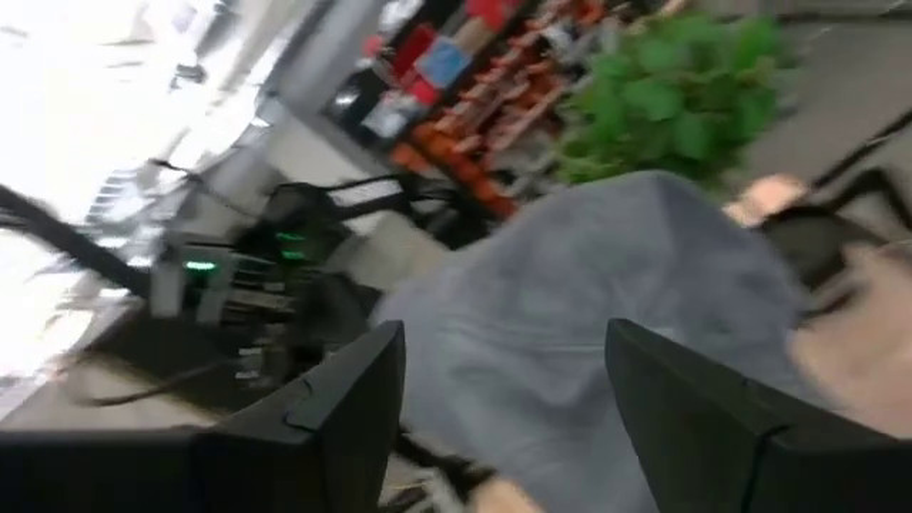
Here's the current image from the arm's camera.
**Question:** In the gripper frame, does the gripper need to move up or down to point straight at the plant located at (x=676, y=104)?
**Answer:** It's up.

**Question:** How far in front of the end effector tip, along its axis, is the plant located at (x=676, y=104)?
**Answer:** Around 31.4 cm forward.

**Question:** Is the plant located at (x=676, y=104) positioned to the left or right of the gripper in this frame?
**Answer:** I'd say right.

